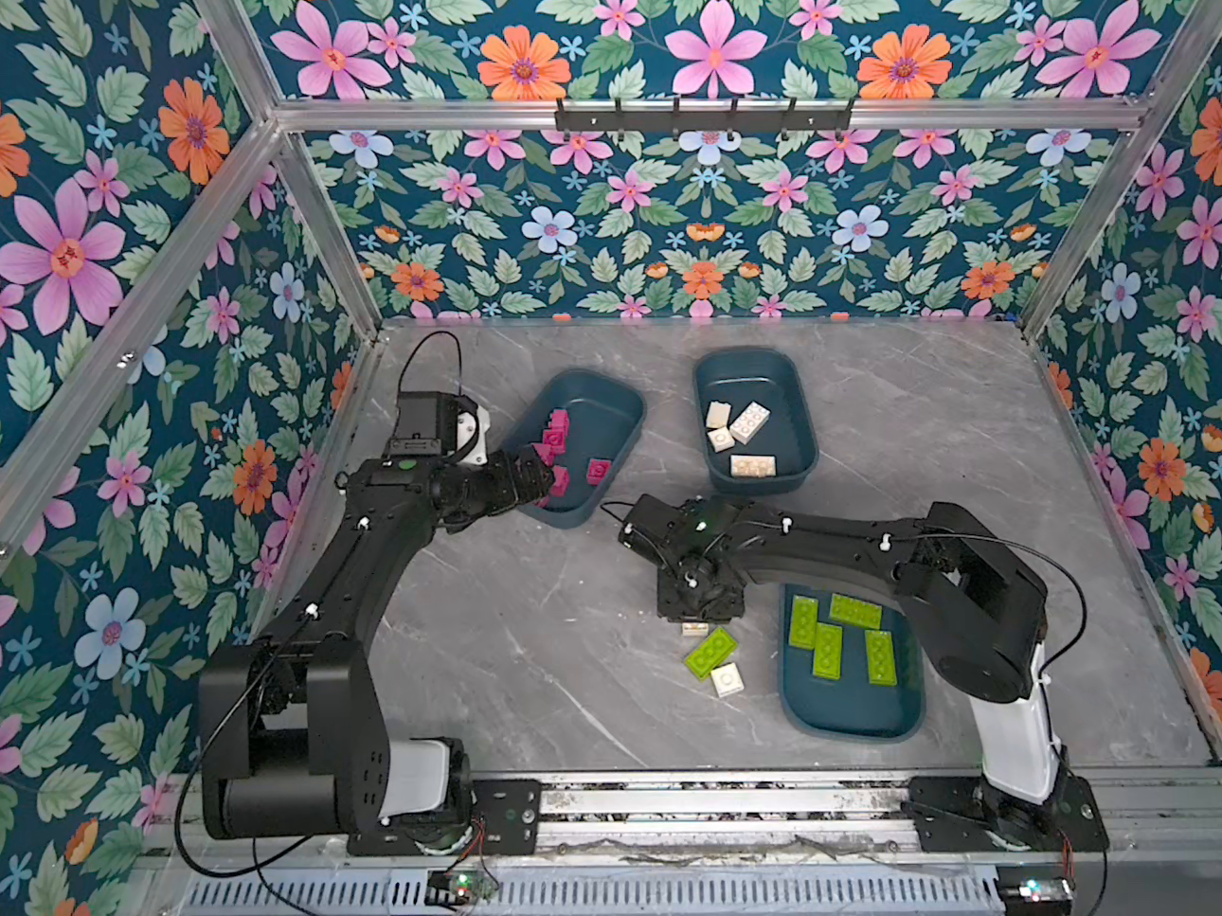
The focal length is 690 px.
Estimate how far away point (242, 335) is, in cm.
92.4
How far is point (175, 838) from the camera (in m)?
0.397
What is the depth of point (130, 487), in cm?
73.7
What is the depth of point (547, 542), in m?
0.966
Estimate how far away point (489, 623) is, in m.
0.893
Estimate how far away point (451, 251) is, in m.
1.142
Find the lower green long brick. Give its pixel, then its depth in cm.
(719, 644), 87.0 cm
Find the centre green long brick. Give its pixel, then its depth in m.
(805, 620), 0.884 m
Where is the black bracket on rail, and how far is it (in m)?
(676, 122), 0.933 m
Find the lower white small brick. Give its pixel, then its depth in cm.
(727, 680), 83.7 cm
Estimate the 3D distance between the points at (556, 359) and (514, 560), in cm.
36.3
